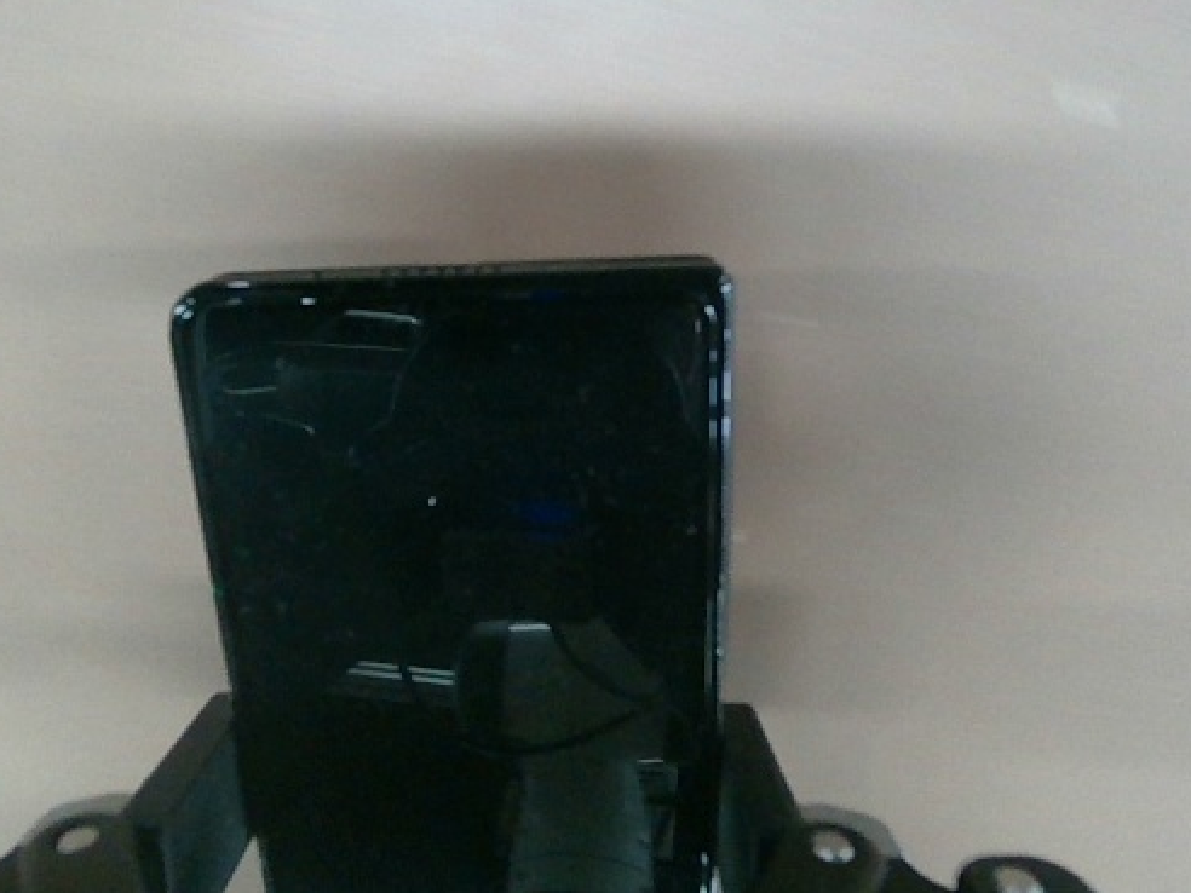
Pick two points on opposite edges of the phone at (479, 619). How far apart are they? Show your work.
Real size ~ 6.9 cm
Edge pixels: (221, 628), (719, 611)
Size in pixels = sqrt((719 - 221)**2 + (628 - 611)**2) = 498 px
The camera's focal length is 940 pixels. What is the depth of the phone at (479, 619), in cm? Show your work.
Depth = focal length * real size / size in pixels = 940 * 6.9 / 498 = 13.0 cm
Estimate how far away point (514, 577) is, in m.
0.125
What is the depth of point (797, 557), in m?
0.182
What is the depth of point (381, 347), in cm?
11.7
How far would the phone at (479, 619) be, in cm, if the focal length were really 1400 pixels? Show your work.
Depth = focal length * real size / size in pixels = 1400 * 6.9 / 498 = 19.4 cm
